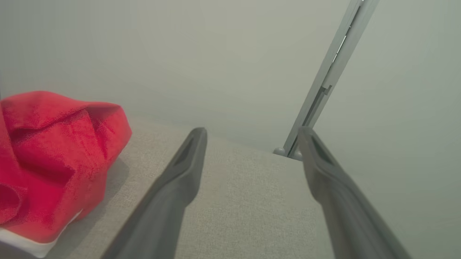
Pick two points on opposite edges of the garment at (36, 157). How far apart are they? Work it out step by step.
Physical size ≈ 12.6 cm
Edge pixels: (8, 243), (57, 94)
Size in pixels = √((57 - 8)² + (243 - 94)²) = 157 px
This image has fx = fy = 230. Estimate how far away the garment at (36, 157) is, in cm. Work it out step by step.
Distance from the camera = focal length × physical size / size in pixels = 230 × 12.6 / 157 = 18.5 cm
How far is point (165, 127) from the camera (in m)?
0.436
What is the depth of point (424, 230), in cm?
41.0
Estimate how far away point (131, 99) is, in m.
0.692
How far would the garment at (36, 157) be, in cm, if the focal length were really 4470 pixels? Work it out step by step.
Distance from the camera = focal length × physical size / size in pixels = 4470 × 12.6 / 157 = 358.7 cm
